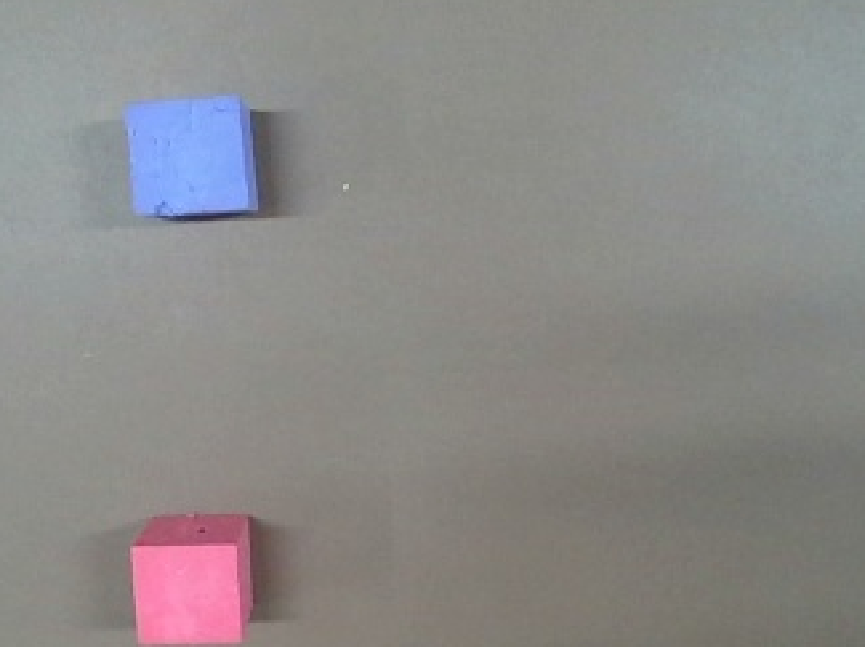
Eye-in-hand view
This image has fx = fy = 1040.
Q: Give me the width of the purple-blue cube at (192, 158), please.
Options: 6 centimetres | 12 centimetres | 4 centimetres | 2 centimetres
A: 6 centimetres
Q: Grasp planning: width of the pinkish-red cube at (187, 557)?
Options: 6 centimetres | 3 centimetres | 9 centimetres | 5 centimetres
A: 6 centimetres
